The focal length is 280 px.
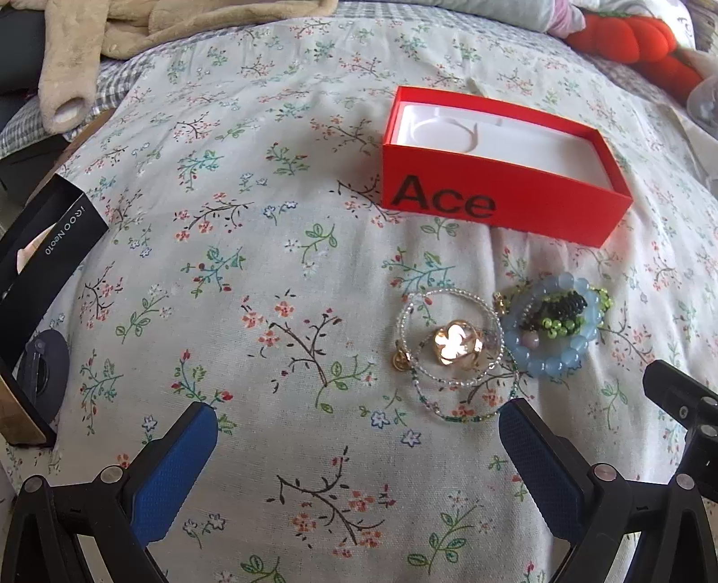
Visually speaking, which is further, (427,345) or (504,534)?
(427,345)

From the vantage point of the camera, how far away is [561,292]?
0.622 feet

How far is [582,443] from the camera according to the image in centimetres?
13.8

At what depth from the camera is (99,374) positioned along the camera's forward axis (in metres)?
0.163

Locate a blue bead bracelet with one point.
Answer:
[554,359]

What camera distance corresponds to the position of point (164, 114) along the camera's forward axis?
0.321 metres

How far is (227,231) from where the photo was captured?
21.5 cm

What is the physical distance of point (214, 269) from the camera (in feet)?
0.654

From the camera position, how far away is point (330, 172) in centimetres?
24.5

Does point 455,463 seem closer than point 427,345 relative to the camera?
Yes

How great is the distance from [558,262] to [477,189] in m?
0.079

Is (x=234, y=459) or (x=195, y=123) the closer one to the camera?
(x=234, y=459)

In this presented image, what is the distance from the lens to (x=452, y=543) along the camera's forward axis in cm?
12.3

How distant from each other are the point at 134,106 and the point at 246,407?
0.548m

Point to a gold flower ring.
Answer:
(456, 343)

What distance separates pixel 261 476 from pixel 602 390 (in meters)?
0.193

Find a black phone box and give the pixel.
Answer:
(41, 265)

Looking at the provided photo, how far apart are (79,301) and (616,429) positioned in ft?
1.260

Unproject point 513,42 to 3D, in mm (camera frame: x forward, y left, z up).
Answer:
(378, -255, 431)

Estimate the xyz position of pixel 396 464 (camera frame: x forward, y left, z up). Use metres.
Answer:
(0.145, -0.018, -0.078)
